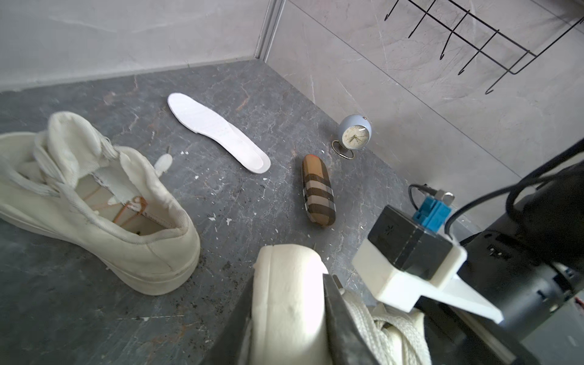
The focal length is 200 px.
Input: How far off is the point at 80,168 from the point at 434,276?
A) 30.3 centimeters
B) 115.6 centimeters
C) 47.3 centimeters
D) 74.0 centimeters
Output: A)
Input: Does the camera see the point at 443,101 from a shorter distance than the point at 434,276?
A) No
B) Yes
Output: A)
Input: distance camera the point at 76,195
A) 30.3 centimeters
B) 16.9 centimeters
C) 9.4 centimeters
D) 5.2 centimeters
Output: B)
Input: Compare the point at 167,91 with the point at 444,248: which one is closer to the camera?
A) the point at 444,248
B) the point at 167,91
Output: A)
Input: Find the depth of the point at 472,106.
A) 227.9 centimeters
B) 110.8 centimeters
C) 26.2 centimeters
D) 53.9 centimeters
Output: D)
